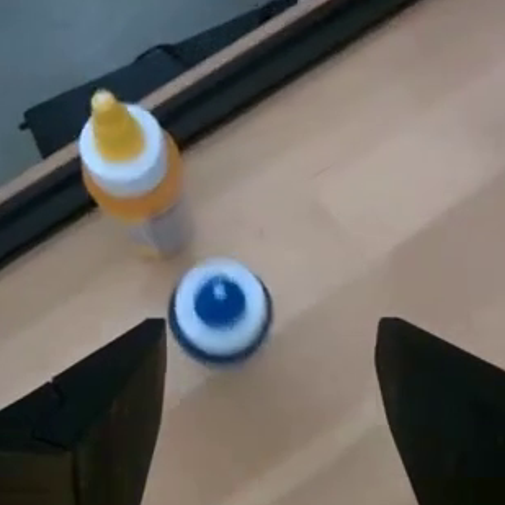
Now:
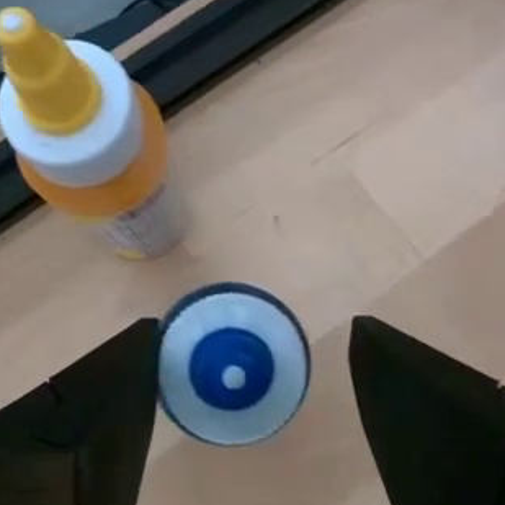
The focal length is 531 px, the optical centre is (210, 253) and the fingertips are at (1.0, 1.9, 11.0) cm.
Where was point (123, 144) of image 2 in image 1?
[155, 171]
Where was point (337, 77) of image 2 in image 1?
[310, 125]
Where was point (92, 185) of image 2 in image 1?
[134, 197]
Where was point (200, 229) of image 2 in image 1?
[202, 237]
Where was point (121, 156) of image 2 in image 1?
[154, 178]
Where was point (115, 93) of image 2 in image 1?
[152, 138]
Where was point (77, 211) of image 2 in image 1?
[122, 214]
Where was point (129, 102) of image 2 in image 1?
[160, 143]
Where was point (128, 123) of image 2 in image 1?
[159, 157]
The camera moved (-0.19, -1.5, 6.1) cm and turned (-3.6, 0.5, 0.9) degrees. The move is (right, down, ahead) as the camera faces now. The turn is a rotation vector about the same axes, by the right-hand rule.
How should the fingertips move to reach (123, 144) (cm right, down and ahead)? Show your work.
Same point in image 1: (155, 171)
Lens distortion: small
With the camera's turn undone = (155, 171) rotated by (3.6, -0.5, -0.9) degrees = (148, 137)
Parallax in x = 148 - 123 = 25 px
Pixels from centre = 148 - 210 = -62 px
Depth = (focal length · move right - pixels from centre · move ahead) / parallax = (531 · (-0.19) - (-62) · 6.1) / 25 = (-100.89 - (-378.2)) / 25 = 277.31 / 25 = 11.1 cm
Right of the camera = (x - centre x) · depth / focal length = (123 - 210) · 11.1 / 531 = -1.8 cm
Down from the camera = (y - centre y) · depth / focal length = (144 - 253) · 11.1 / 531 = -2.3 cm
Offset = (right, down, depth) - fingertips = (-1.8, -2.3, 11.1) - (1.0, 1.9, 11.0) = (-2.8, -4.2, 0.1) cm
Between the fingers? no
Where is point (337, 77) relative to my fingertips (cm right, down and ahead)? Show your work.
Same point in image 1: (310, 125)
Lens distortion: small
With the camera's turn undone = (310, 125) rotated by (3.6, -0.5, -0.9) degrees = (305, 88)
Parallax in x = 305 - 337 = -32 px
Pixels from centre = 305 - 210 = 95 px
Depth = (focal length · move right - pixels from centre · move ahead) / parallax = (531 · (-0.19) - 95 · 6.1) / (-32) = (-100.89 - 579.5) / (-32) = -680.39 / (-32) = 21.3 cm
Right of the camera = (x - centre x) · depth / focal length = (337 - 210) · 21.3 / 531 = 5.1 cm
Down from the camera = (y - centre y) · depth / focal length = (77 - 253) · 21.3 / 531 = -7.1 cm
Offset = (right, down, depth) - fingertips = (5.1, -7.1, 21.3) - (1.0, 1.9, 11.0) = (4.1, -9.0, 10.3) cm
Between the fingers? no
